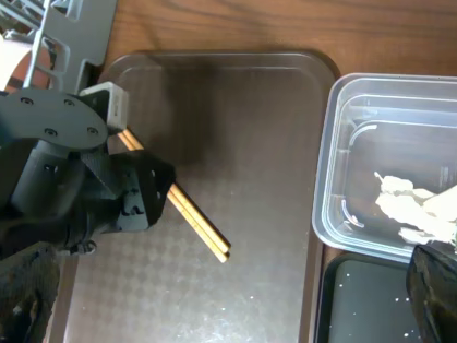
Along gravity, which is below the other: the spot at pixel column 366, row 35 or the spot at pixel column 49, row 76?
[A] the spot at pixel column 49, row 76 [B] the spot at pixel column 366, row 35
[B] the spot at pixel column 366, row 35
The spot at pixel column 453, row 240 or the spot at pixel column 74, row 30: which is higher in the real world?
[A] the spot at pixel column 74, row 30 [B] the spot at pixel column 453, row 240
[A] the spot at pixel column 74, row 30
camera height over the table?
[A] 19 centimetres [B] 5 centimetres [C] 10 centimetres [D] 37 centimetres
[D] 37 centimetres
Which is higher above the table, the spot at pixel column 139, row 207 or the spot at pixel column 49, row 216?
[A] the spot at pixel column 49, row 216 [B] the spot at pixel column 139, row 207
[A] the spot at pixel column 49, row 216
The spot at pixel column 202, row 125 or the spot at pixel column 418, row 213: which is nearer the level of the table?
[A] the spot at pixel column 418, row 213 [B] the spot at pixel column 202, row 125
[B] the spot at pixel column 202, row 125
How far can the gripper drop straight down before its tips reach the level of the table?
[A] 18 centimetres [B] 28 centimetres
[B] 28 centimetres
